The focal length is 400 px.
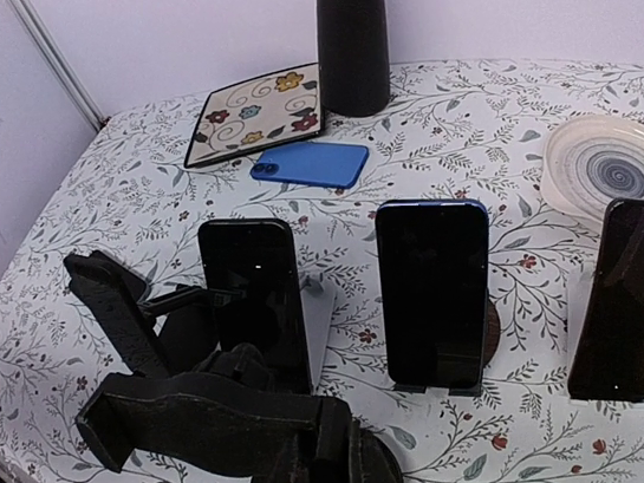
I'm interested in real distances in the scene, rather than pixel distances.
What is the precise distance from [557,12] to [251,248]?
55.5 centimetres

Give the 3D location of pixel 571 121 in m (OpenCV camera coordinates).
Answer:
(0.293, -0.141, 0.396)

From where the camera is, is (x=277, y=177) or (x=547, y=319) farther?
(x=277, y=177)

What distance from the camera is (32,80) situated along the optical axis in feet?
2.173

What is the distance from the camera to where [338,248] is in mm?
407

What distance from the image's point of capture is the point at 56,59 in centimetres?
69.1

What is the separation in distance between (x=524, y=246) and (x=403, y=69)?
14.67 inches

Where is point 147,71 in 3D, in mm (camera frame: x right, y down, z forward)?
(-355, -344, 714)

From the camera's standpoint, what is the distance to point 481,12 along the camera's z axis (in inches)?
19.57

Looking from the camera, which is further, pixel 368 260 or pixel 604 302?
pixel 368 260

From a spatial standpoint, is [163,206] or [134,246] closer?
[134,246]

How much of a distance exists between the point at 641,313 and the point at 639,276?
0.026 meters

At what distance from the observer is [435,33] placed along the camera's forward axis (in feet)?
1.797

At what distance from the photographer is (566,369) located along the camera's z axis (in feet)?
0.883

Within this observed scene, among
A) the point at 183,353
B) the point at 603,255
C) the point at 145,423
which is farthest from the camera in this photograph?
the point at 183,353

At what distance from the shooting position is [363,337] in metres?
0.340

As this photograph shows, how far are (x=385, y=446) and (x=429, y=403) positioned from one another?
4.9 cm

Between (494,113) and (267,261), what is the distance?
0.376 meters

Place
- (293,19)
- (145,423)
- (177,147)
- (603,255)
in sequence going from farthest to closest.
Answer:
1. (177,147)
2. (293,19)
3. (603,255)
4. (145,423)

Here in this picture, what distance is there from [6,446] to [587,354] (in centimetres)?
61.7

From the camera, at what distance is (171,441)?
0.099 m

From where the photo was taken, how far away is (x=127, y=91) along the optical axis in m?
0.765

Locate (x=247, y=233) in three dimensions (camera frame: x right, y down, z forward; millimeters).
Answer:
(-49, -5, 260)
